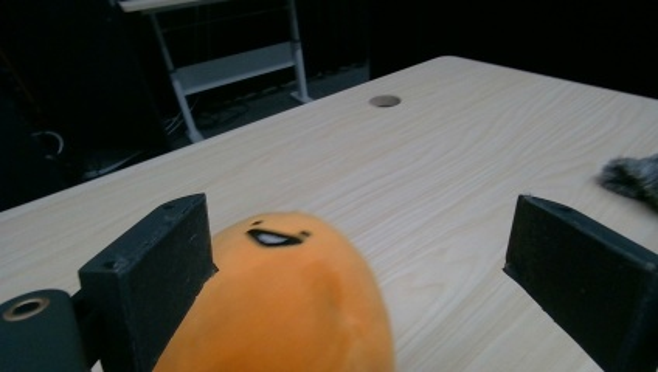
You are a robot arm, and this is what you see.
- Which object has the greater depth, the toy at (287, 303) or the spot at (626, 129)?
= spot at (626, 129)
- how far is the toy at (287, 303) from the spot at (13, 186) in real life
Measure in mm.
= 1523
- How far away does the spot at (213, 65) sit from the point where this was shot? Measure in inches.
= 76.5
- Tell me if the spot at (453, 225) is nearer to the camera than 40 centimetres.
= Yes
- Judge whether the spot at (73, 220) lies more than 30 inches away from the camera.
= No
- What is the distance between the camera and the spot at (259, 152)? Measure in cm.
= 43.5
